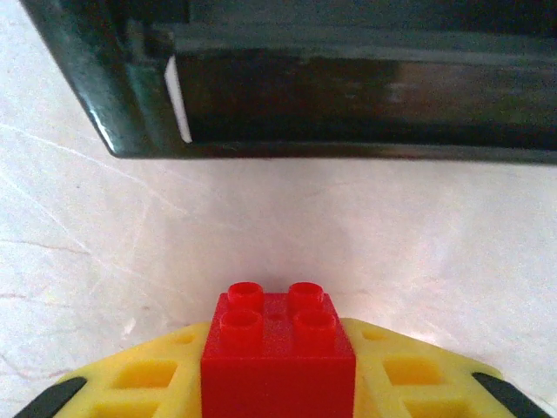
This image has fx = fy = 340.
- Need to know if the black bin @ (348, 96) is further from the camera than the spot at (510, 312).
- No
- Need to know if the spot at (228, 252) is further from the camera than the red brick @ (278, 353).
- Yes
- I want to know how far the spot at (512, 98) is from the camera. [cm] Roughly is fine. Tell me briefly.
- In camera coordinates, the spot at (512, 98) has a depth of 6 centimetres.
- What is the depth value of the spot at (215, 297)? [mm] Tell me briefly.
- The spot at (215, 297) is at a depth of 105 millimetres.
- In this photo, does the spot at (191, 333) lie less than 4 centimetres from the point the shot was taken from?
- No
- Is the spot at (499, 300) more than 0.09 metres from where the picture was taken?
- Yes
